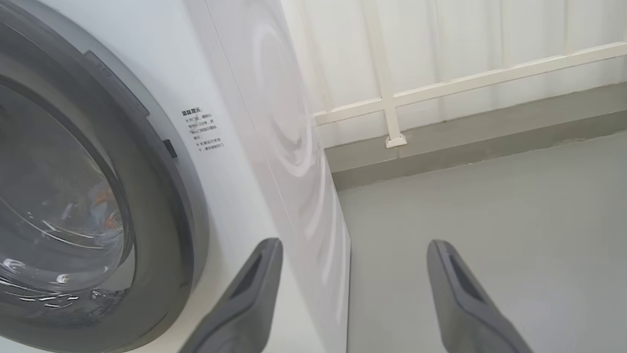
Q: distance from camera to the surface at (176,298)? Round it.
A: 18 in
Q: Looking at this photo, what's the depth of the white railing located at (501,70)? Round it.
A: 50 in
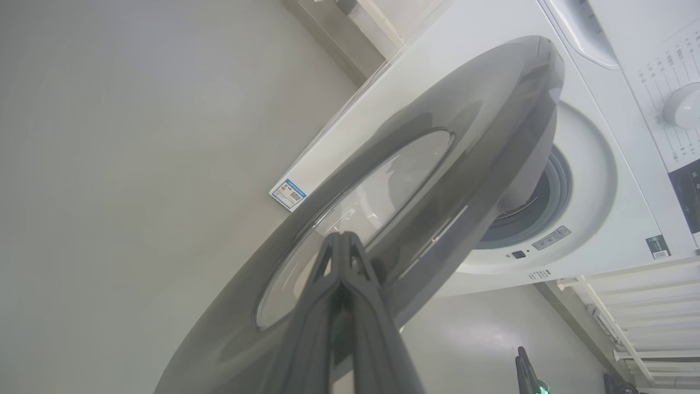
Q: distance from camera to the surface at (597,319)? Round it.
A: 68 in
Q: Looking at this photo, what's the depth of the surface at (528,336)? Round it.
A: 57 in
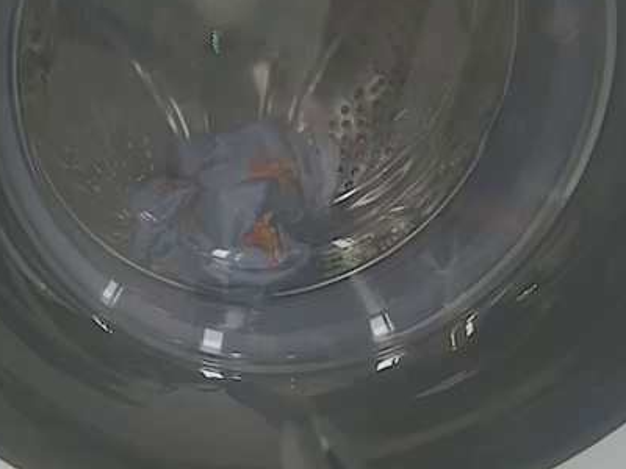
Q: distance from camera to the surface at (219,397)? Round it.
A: 17 in
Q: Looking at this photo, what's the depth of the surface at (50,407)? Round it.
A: 16 in
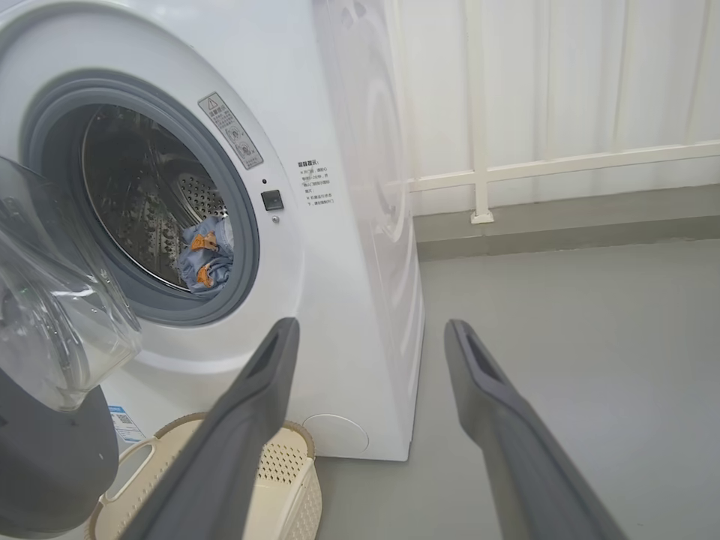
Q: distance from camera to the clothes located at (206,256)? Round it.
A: 22 in
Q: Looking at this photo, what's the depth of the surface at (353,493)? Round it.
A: 22 in
